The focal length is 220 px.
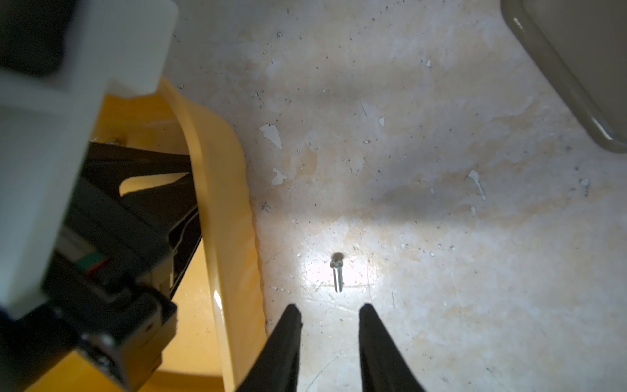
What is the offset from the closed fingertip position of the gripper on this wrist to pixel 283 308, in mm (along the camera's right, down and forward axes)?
(-27, 34, 78)

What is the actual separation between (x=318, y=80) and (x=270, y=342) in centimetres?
14.1

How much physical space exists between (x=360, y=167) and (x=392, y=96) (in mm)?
47

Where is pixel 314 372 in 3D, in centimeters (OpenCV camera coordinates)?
(-0.2, 13.5, 17.7)

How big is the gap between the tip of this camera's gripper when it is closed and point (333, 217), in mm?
73

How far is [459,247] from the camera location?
15.1 centimetres

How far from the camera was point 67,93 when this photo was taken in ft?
0.160

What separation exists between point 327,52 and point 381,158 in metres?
0.075

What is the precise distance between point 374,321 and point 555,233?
0.149 metres

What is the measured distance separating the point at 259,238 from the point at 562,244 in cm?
20.6

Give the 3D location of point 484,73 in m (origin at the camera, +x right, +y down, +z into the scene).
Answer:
(0.104, -0.070, 0.136)

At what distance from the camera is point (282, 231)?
0.540 ft

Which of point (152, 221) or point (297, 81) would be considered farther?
point (297, 81)

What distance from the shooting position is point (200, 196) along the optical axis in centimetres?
10.2

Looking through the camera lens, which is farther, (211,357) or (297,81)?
(211,357)

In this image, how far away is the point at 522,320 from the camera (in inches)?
5.98

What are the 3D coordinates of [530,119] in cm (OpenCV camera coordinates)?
(13.2, -4.3, 13.6)

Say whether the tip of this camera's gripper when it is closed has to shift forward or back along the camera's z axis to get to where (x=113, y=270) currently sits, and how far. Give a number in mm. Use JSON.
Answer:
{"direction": "back", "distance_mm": 19}

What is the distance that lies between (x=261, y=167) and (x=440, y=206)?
0.127 metres

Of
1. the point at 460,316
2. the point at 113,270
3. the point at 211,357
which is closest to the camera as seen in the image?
the point at 113,270

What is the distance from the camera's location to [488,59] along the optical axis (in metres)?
0.135

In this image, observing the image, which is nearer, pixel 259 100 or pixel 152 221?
pixel 152 221

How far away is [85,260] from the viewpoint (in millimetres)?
75

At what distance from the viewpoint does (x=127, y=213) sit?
0.088 meters

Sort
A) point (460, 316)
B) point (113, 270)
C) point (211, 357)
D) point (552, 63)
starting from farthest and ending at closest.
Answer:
point (211, 357) > point (460, 316) > point (552, 63) > point (113, 270)

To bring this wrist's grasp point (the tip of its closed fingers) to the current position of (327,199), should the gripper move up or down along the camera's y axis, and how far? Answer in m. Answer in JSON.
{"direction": "up", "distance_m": 0.046}

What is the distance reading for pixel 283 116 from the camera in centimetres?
15.4
